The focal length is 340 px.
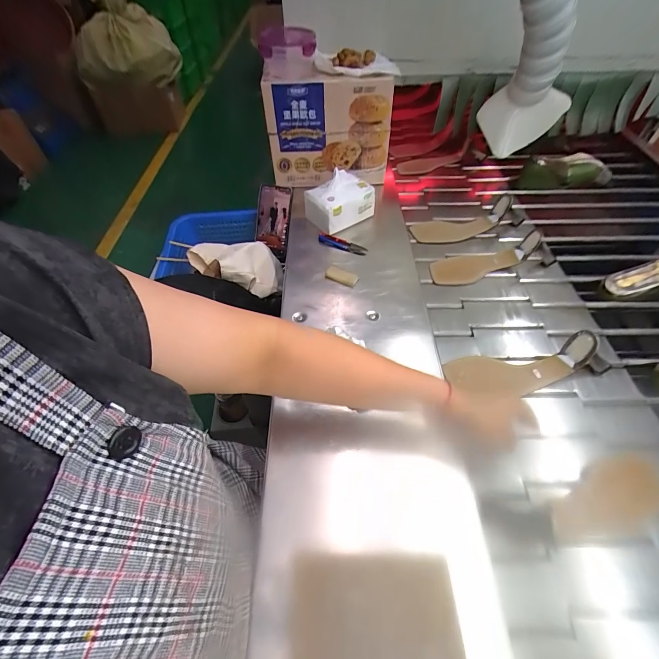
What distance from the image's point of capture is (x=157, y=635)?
7.09 inches

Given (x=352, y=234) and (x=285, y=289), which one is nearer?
(x=285, y=289)

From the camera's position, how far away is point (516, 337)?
0.59 meters

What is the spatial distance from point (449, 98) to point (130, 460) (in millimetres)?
1178

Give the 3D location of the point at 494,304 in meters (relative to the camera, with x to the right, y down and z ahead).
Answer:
(0.316, -0.047, 0.646)

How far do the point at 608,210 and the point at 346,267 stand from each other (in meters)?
0.74

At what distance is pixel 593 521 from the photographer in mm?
420

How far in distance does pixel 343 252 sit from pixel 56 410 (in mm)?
566

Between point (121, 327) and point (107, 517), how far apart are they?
110 millimetres

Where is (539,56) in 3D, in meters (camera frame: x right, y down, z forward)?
(0.399, -0.518, 0.640)

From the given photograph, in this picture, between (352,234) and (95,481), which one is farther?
(352,234)

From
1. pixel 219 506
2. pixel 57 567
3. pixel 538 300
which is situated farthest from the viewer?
pixel 538 300

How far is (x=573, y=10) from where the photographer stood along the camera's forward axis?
0.56m

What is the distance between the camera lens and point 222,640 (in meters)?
0.25

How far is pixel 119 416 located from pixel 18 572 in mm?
75

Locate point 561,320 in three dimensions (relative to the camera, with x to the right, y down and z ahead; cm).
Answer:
(42.6, -1.7, 61.9)

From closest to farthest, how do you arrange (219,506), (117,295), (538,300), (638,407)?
(117,295) → (219,506) → (638,407) → (538,300)

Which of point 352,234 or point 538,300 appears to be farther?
point 352,234

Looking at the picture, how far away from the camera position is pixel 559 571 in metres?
0.39

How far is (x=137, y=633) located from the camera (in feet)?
0.57

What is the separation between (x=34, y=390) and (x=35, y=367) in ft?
0.04

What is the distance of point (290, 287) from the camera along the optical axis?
2.158 feet

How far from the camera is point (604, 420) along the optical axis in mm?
504
